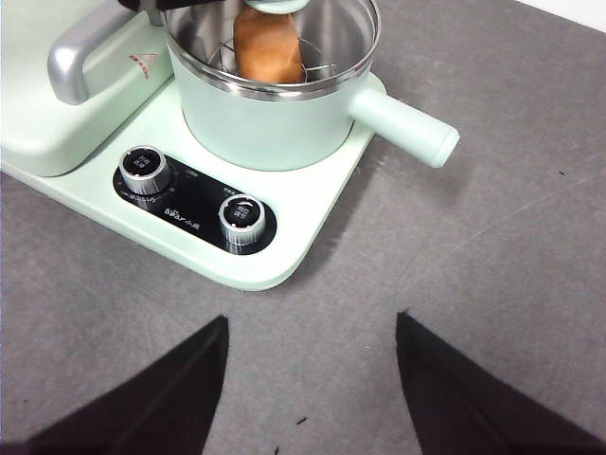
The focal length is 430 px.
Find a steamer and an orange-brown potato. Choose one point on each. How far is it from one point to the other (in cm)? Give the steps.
Steamer: pixel (275, 124), depth ≈ 30.7 cm
Orange-brown potato: pixel (269, 46), depth ≈ 30.6 cm
Gap across the image ≈ 5.5 cm
Depth gap = 30.7 - 30.6 = 0.1 cm
Distance = sqrt(gap across the image^2 + depth gap^2) = sqrt(5.5^2 + 0.1^2) = 5.5 cm
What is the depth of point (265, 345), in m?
0.338
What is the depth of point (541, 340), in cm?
36.5
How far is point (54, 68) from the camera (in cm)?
30.5
